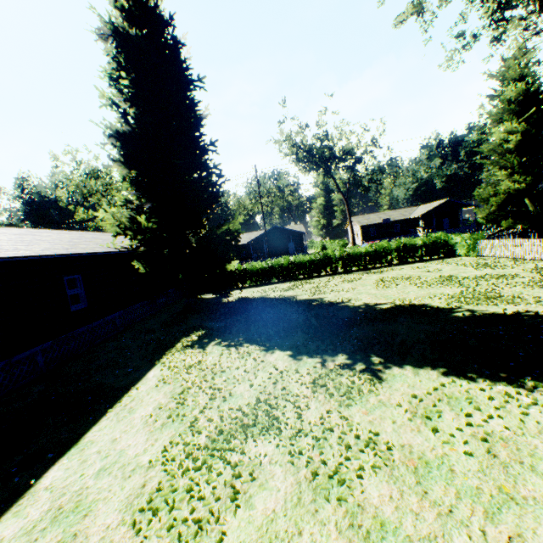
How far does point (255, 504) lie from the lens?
388 cm

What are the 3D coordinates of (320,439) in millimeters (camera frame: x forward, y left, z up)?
(4891, -879, -3018)

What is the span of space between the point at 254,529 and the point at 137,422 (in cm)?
401

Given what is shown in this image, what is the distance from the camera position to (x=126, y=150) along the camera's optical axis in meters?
15.7

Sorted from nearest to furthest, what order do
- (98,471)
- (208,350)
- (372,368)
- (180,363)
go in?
(98,471)
(372,368)
(180,363)
(208,350)

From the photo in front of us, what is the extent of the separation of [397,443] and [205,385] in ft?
16.4

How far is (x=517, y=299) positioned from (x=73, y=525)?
46.9ft

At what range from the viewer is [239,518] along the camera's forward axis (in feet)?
12.2

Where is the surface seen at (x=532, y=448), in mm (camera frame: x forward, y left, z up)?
(4070, -3911, -2652)

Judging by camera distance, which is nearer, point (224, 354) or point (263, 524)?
point (263, 524)

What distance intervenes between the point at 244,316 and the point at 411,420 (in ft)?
33.8

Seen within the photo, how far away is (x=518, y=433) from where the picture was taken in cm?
436

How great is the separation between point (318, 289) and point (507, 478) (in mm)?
14879

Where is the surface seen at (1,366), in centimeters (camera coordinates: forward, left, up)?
(902, 897, -314)

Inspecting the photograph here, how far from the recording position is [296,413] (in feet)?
18.9

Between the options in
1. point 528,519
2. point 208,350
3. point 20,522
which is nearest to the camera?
point 528,519

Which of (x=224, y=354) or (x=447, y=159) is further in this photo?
(x=447, y=159)

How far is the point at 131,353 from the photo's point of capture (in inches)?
450

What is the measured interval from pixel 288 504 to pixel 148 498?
7.36 feet

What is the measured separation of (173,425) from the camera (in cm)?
602

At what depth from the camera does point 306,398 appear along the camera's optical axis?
6.24 meters

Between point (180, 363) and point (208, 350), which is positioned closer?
point (180, 363)

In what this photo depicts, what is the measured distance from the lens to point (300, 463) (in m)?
4.46
